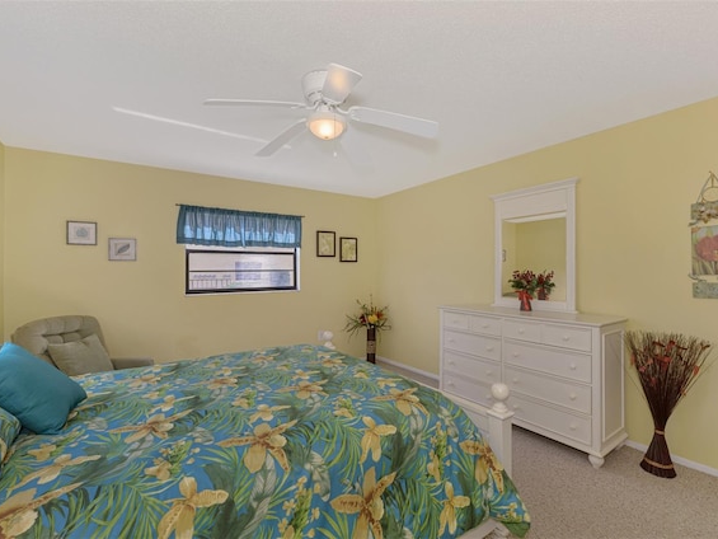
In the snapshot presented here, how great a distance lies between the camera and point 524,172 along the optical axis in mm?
3282

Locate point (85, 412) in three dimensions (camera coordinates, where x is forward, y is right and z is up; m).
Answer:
(1.53, -1.21, -0.63)

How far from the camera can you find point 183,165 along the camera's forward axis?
3620 mm

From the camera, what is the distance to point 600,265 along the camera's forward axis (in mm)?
2782

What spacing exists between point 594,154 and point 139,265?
14.3 ft

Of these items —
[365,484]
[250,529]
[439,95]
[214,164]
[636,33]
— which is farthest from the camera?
[214,164]

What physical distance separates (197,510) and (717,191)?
333cm

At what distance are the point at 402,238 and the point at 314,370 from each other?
2950 mm

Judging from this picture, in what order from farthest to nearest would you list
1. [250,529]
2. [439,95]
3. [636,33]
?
1. [439,95]
2. [636,33]
3. [250,529]

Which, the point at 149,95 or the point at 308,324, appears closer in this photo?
the point at 149,95

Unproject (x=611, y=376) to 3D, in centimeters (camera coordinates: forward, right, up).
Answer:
(245, 182, -77)

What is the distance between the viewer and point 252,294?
166 inches

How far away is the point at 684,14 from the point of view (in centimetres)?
148

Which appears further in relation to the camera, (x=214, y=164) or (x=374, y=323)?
(x=374, y=323)

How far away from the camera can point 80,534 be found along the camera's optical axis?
945 millimetres

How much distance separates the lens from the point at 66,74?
1941mm

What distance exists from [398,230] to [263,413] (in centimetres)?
364

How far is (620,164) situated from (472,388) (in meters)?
2.22

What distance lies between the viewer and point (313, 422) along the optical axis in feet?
4.71

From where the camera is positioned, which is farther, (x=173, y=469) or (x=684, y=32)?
(x=684, y=32)

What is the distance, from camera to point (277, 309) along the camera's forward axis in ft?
14.4

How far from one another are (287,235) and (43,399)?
10.5 feet

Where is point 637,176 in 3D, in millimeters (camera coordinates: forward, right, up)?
(2576, 2106, 705)
